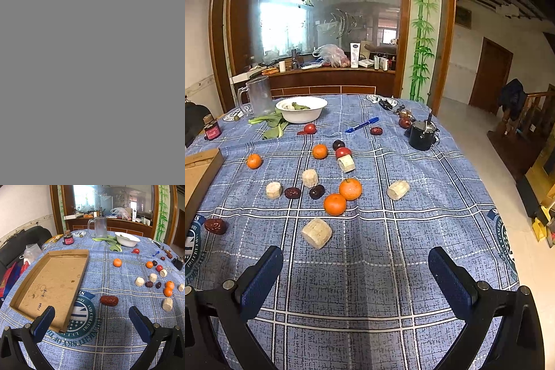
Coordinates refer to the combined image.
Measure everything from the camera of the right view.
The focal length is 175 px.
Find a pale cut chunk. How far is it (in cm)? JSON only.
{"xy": [316, 232], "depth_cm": 20.7}
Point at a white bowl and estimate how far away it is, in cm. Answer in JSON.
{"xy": [301, 113], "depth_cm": 41.3}
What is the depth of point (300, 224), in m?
0.246
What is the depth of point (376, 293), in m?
0.182
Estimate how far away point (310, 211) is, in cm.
26.3
